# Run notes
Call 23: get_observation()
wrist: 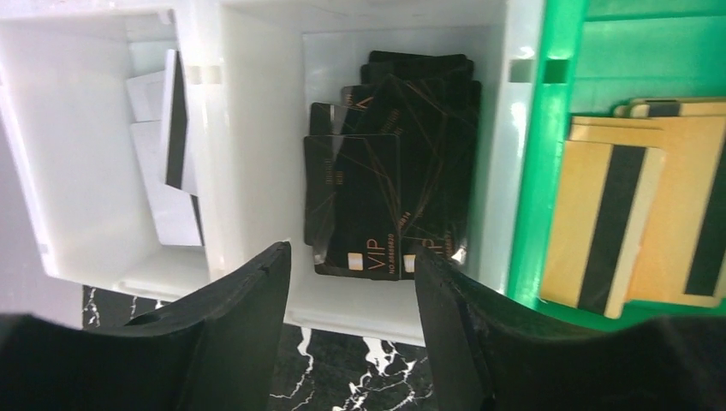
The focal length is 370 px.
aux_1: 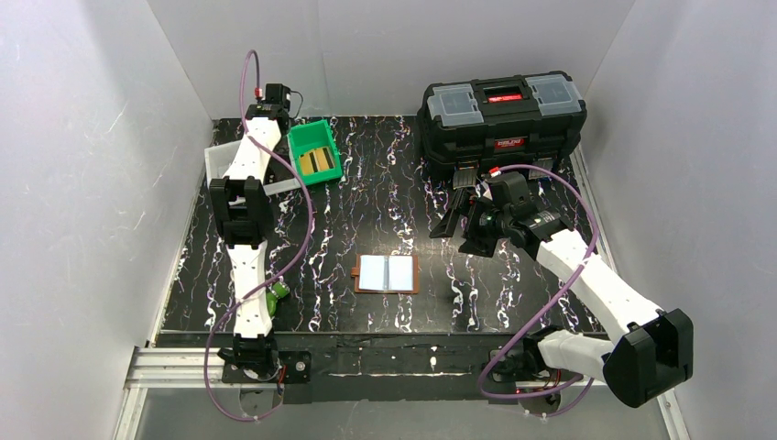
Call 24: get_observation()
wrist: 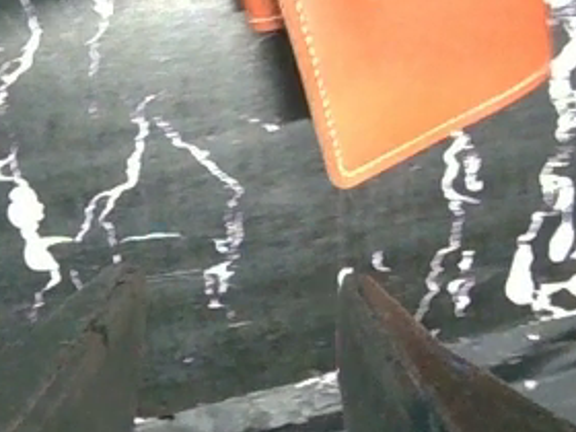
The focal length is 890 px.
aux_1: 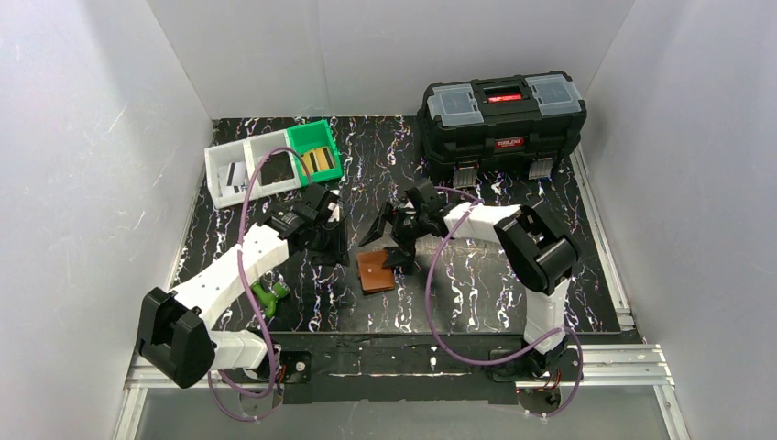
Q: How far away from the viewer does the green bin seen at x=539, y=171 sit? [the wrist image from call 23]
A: about 122 millimetres
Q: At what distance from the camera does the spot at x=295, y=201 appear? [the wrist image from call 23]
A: about 214 millimetres
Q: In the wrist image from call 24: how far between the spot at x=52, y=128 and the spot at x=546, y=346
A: about 210 millimetres
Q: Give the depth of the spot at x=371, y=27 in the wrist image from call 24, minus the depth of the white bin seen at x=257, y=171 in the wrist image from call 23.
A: 53 millimetres
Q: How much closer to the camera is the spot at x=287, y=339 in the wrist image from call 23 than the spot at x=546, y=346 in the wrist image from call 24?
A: 70 millimetres
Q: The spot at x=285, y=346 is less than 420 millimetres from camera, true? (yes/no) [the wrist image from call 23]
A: yes
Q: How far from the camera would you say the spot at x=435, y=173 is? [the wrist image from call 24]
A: about 284 millimetres
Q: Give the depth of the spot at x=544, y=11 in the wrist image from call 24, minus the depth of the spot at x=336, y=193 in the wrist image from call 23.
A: 42 millimetres
